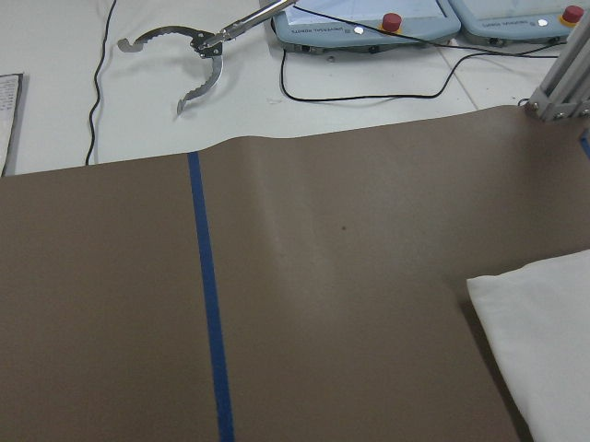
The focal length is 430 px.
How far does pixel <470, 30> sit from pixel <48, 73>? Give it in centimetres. ~65.5 centimetres
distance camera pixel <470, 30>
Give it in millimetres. ~691 millimetres
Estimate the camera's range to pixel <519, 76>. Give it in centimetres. ~67.4 centimetres
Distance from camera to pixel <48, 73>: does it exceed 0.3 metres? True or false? true
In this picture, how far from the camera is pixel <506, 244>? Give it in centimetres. ~37.7 centimetres
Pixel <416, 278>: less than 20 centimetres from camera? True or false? false
